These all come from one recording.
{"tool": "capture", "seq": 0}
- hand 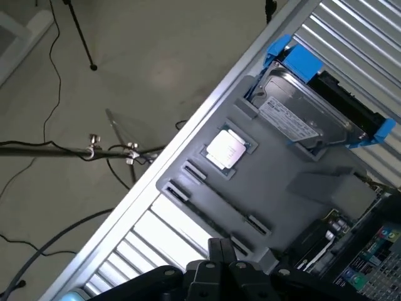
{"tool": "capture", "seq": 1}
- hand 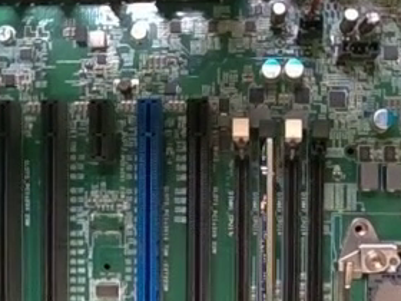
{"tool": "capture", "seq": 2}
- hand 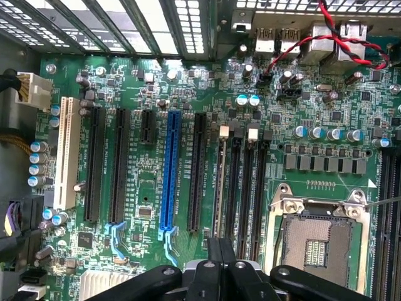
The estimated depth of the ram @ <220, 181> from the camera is 19.1 centimeters.
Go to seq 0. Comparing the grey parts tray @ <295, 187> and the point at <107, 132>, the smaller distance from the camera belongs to the grey parts tray @ <295, 187>.
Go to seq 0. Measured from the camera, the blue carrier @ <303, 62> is 19.2 centimeters away.
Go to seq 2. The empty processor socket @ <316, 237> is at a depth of 18.7 centimeters.
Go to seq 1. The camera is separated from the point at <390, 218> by 22.9 centimeters.
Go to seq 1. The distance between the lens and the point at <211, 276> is 23.4 centimeters.
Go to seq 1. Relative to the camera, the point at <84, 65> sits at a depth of 24.9 centimeters.
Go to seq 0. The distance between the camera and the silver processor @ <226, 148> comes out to 33.0 centimeters.
